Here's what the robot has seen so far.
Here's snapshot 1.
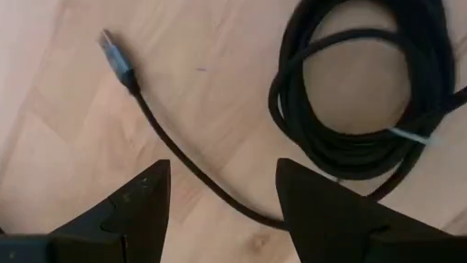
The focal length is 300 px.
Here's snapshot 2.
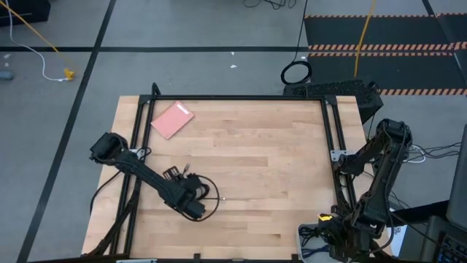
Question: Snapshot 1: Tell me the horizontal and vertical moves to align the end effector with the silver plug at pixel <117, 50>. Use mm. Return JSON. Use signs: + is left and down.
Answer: {"left_mm": 56, "down_mm": -35}

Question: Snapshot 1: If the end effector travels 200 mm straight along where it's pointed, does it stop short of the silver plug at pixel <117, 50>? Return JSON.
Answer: {"estimate": false}

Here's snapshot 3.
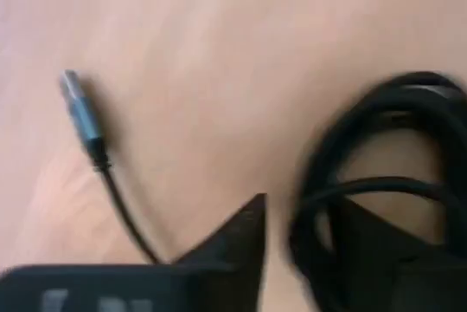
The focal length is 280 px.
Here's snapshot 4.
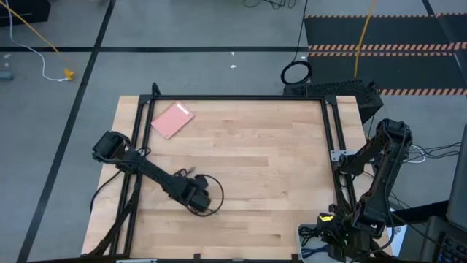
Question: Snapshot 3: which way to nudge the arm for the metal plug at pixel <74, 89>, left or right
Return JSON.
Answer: {"estimate": "left"}

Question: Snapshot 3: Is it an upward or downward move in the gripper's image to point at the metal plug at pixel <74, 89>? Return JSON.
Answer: {"estimate": "up"}

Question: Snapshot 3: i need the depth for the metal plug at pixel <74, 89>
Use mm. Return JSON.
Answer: {"estimate_mm": 118}

